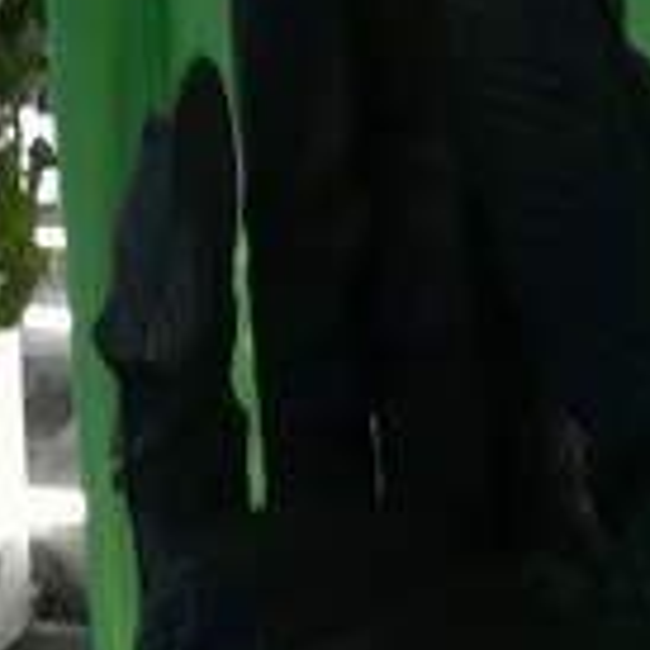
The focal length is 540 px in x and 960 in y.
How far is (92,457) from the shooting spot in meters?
1.411

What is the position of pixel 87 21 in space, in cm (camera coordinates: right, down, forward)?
(-52.7, -38.3, 121.6)

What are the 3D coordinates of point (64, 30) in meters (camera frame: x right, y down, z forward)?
(-0.571, -0.366, 1.204)

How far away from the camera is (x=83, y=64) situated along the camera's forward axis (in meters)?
1.228

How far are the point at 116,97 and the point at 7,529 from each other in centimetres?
274.4

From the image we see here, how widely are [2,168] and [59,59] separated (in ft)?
5.535

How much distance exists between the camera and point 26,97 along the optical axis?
257.4 centimetres

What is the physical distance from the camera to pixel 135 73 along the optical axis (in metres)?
1.274

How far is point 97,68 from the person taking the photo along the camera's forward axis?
4.068ft

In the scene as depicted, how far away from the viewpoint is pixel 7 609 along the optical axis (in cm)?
345.0

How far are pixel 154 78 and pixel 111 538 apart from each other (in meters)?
0.670

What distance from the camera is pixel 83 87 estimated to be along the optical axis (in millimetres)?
1237

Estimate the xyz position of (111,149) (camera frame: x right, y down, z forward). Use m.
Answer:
(-0.494, -0.233, 1.282)

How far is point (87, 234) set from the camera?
1289 mm

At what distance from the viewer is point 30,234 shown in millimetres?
2710
